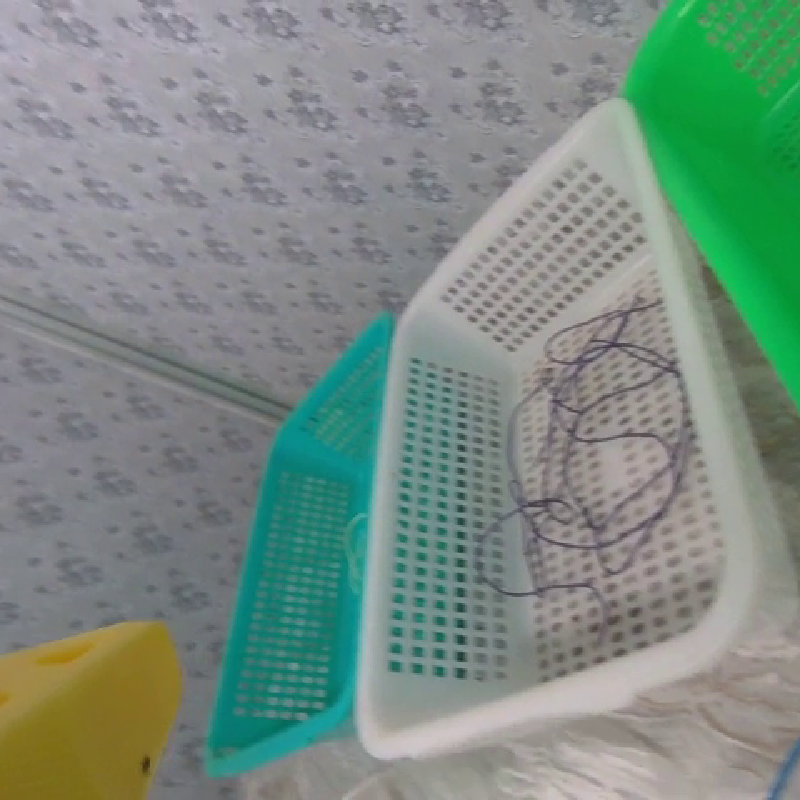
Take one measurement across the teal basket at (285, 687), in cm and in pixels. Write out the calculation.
True size ≈ 35.4 cm
Opposite edges: (273, 759), (361, 336)
Size in the image = √((361 - 273)² + (759 - 336)²) = 432 px
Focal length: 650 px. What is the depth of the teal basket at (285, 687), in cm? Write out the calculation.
Distance = focal length · true size / size in the image = 650 · 35.4 / 432 = 53.3 cm
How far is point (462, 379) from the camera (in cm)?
54.0
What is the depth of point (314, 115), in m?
0.60
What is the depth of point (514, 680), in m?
0.41
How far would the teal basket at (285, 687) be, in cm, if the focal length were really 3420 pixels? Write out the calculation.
Distance = focal length · true size / size in the image = 3420 · 35.4 / 432 = 280.2 cm
